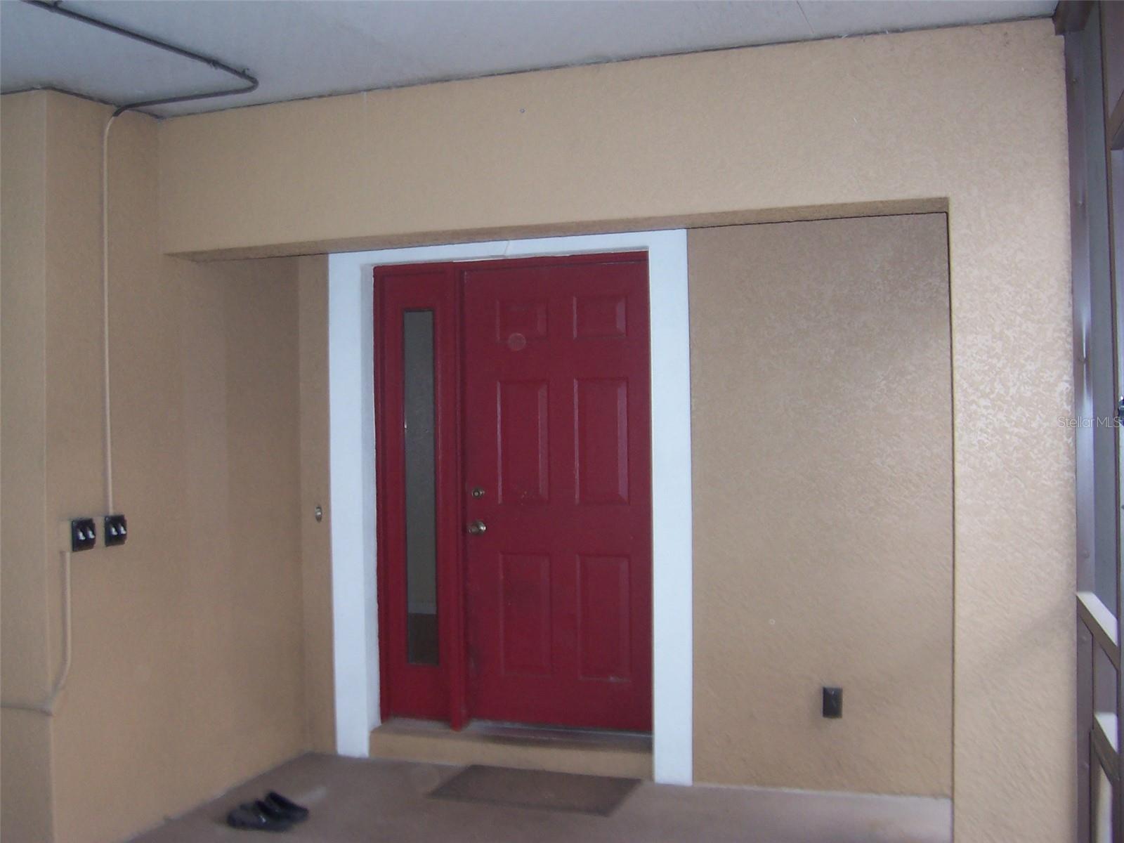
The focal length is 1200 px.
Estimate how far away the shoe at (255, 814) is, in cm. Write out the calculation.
Opposite edges: (225, 817), (293, 822)
True size across the line of sight ≈ 25.2 cm
Size in the image = sqrt((293 - 225)^2 + (822 - 817)^2) = 68 px
Distance = focal length * true size / size in the image = 1200 * 25.2 / 68 = 444.7 cm
